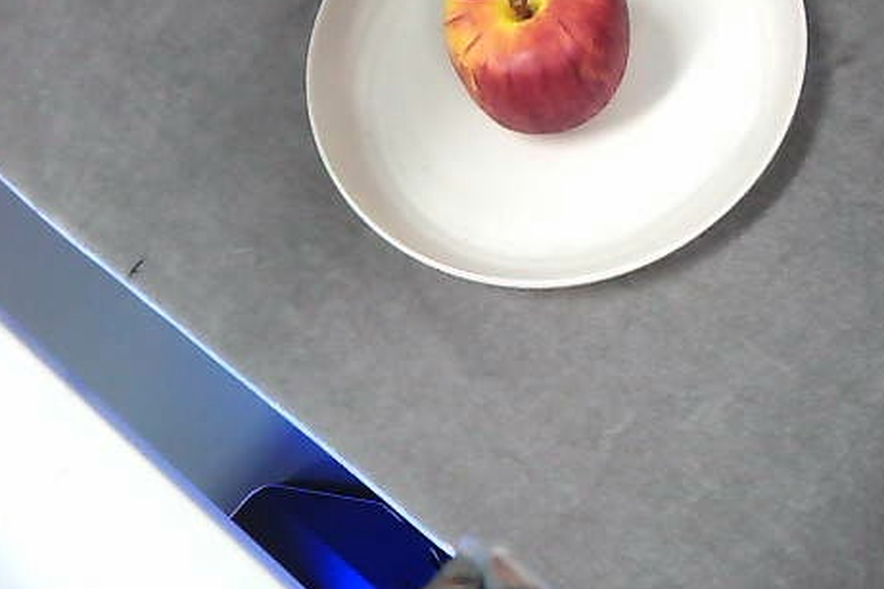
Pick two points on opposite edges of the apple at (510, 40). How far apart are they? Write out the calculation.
Real size ≈ 6.7 cm
Opposite edges: (445, 40), (628, 40)
Size in the image = 628 - 445 = 183 px
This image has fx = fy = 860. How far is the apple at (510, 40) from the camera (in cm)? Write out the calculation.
Depth = focal length * real size / size in the image = 860 * 6.7 / 183 = 31.5 cm
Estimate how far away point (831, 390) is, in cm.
32.4
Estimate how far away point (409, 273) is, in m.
0.365
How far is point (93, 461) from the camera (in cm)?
36.6
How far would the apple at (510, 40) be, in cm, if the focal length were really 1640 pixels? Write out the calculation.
Depth = focal length * real size / size in the image = 1640 * 6.7 / 183 = 60.0 cm
